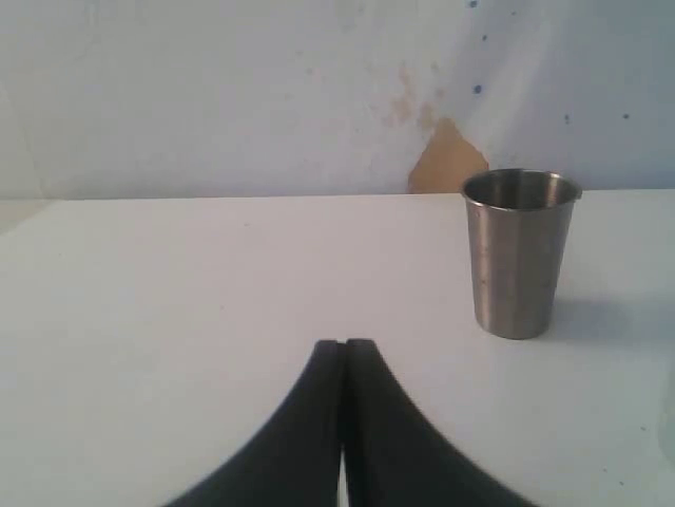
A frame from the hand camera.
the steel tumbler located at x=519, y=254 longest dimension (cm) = 14.0
